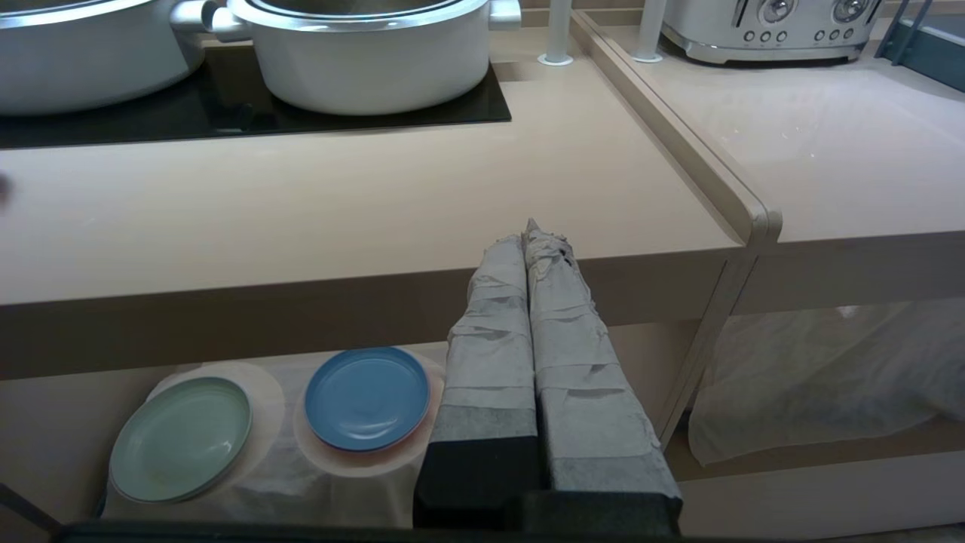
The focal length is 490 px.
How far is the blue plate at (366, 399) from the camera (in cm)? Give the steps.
Actual span ≈ 18.7 cm
Edge pixels: (305, 404), (429, 395)
Apparent span = √((429 - 305)² + (404 - 395)²) = 124 px
Depth = focal length × actual span / apparent span = 490 × 18.7 / 124 = 73.9 cm
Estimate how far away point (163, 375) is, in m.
0.796
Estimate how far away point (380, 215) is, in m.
0.444
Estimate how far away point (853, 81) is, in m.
0.703
